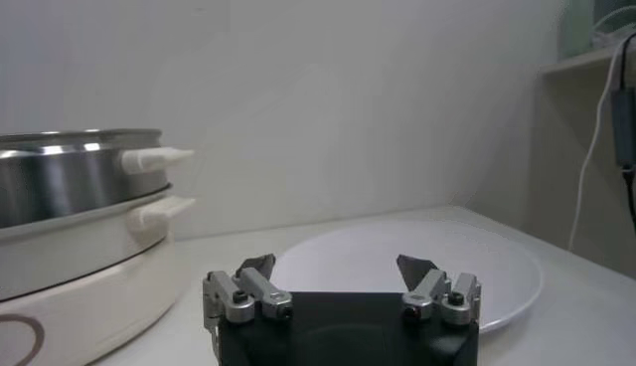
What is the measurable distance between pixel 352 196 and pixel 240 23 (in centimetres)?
43.5

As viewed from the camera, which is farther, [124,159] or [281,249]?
[281,249]

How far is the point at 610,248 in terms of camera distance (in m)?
0.85

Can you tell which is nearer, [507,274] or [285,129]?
[507,274]

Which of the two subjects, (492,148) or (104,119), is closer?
(104,119)

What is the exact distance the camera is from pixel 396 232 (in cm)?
56.2

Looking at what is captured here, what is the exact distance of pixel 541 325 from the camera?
31.8cm

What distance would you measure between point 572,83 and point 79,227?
3.199 ft

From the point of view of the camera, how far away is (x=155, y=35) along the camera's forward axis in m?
0.66

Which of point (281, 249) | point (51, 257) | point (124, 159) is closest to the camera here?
point (51, 257)

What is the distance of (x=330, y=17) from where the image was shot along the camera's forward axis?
0.68m

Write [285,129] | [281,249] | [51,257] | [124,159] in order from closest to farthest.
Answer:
[51,257]
[124,159]
[281,249]
[285,129]

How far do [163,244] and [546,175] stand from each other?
849 millimetres

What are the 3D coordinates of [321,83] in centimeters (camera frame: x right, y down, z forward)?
(-0.1, -22.2, 70.5)

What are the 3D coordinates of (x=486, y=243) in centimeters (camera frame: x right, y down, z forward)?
(23.4, 8.0, 46.5)

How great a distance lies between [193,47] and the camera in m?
0.67

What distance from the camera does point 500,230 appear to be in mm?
586

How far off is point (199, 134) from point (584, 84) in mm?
890

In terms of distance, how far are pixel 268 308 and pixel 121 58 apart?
2.329ft

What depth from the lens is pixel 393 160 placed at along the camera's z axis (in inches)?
29.70

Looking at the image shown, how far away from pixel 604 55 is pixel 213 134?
77.9cm

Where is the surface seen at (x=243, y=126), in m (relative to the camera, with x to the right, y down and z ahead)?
(-0.167, -0.129, 0.706)

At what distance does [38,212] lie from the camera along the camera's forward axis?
0.927ft
